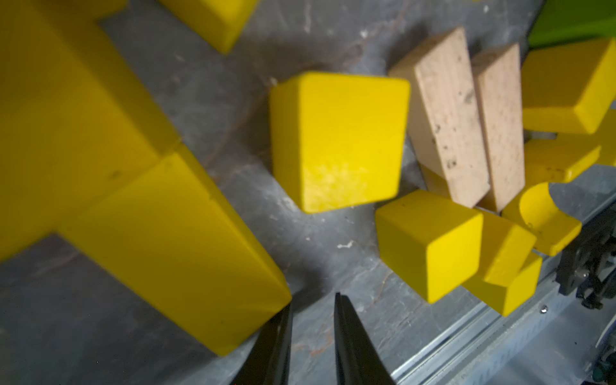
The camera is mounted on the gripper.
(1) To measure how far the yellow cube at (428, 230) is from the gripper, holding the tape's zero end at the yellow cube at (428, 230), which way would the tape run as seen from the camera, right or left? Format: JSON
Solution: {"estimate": "left"}
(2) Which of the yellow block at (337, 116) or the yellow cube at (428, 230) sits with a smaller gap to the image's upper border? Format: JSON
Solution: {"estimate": "the yellow block"}
